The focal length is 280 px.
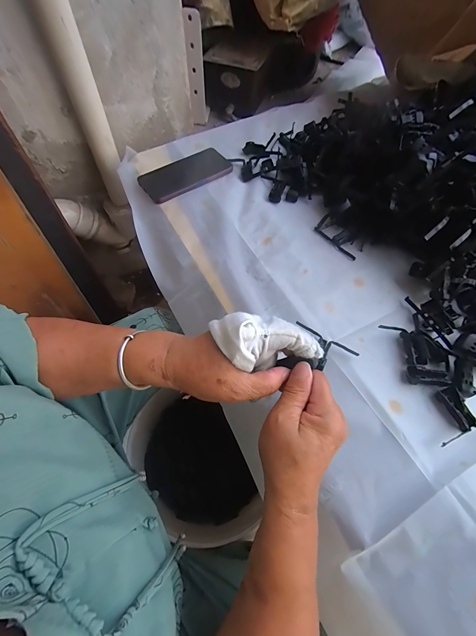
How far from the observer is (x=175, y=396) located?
2.107 ft

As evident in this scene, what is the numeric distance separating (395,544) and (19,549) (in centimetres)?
29.9

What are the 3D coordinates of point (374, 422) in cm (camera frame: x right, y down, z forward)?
(15.2, 11.6, 31.7)

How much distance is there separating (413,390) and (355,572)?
7.76 inches

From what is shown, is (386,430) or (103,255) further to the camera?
(103,255)

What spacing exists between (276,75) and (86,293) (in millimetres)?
722

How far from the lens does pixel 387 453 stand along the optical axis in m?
0.300

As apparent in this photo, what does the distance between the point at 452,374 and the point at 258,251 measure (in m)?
0.300

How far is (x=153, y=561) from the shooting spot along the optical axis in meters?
0.234

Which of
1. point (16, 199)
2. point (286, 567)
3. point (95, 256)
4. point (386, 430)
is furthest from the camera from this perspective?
point (95, 256)

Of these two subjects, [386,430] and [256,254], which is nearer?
[386,430]

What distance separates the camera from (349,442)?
0.307 m

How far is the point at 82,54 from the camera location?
43.3cm

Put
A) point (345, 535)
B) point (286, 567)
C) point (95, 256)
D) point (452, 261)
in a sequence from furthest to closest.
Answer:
1. point (95, 256)
2. point (452, 261)
3. point (345, 535)
4. point (286, 567)

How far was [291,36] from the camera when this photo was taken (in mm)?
610

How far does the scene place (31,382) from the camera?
0.250m

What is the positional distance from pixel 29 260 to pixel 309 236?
0.576 meters

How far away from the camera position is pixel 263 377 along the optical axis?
0.244 metres

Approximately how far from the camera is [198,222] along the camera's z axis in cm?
46.3

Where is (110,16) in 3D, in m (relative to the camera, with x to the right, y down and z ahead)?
(-0.201, -0.477, 0.451)

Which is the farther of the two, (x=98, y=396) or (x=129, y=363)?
(x=98, y=396)

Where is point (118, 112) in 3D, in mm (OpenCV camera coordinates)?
(-237, -409, 566)

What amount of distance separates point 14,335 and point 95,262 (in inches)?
26.46
